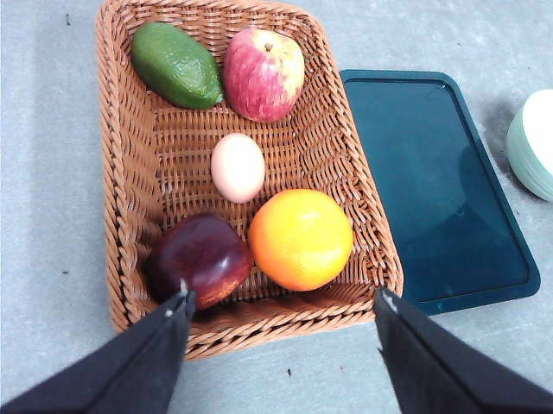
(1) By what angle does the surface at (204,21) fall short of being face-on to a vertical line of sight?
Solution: 62°
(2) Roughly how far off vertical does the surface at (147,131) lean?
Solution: 27°
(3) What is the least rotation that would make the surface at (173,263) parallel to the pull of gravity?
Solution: 60°
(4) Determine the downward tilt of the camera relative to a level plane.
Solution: 63°
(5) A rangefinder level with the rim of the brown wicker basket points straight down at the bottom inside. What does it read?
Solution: 5.6 centimetres
